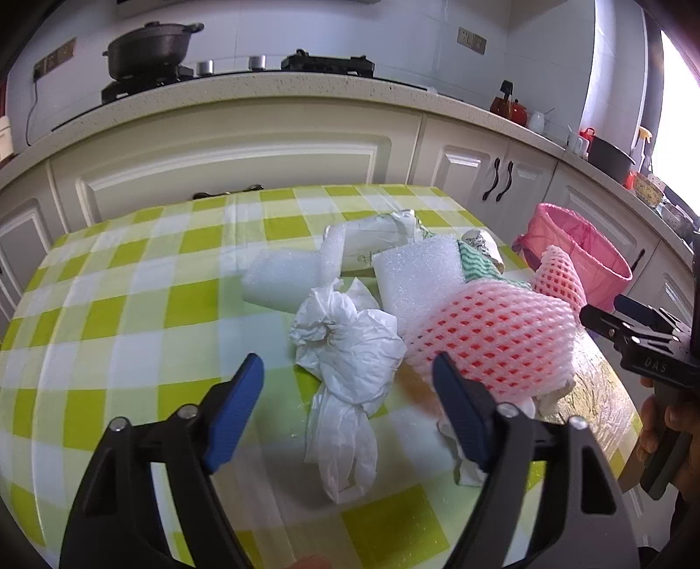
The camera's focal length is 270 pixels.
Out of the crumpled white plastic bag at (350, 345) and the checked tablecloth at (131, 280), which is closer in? the crumpled white plastic bag
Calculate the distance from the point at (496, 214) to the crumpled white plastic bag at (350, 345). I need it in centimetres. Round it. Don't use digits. seventy-seven centimetres
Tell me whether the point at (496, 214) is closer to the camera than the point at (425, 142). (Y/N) N
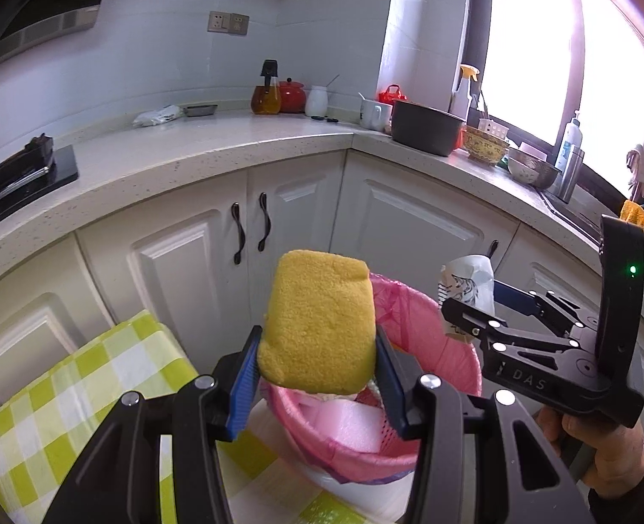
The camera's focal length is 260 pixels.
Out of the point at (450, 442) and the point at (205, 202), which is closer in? the point at (450, 442)
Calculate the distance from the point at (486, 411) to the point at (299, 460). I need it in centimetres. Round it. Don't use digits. twenty-five centimetres
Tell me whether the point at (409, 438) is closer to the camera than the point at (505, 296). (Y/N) Y
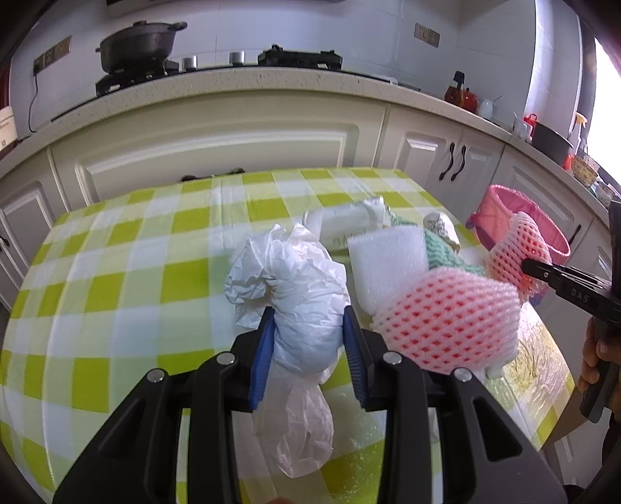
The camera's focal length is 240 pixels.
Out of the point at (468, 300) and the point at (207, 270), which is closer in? the point at (468, 300)
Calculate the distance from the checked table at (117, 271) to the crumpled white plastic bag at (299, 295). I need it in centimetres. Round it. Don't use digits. twenty-six centimetres
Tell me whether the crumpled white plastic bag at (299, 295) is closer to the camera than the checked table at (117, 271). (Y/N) Y
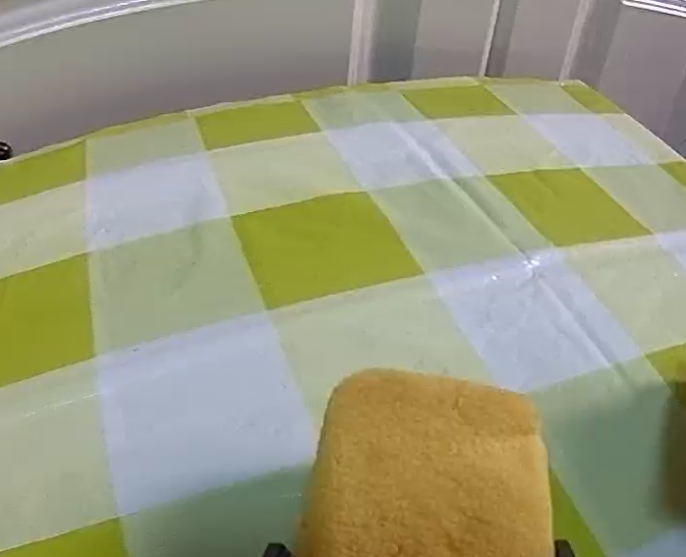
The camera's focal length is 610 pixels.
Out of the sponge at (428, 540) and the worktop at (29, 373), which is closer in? the sponge
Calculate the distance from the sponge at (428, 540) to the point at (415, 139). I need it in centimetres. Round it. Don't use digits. twenty-two centimetres
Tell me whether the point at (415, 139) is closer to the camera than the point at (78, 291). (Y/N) N
